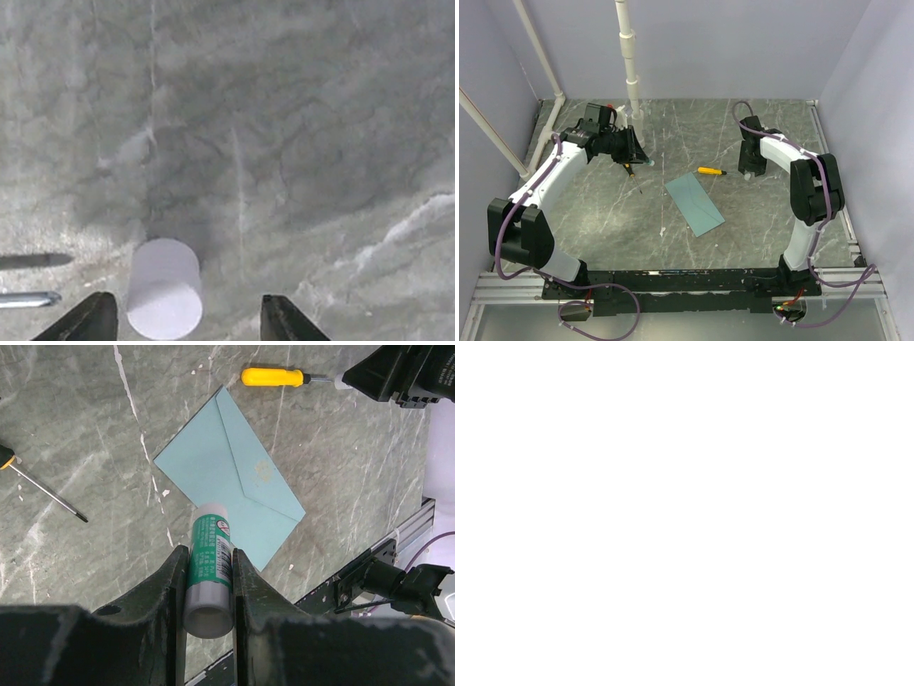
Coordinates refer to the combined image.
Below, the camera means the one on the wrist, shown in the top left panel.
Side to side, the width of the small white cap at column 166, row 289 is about 1.9 cm.
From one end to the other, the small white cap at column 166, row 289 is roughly 2.8 cm.
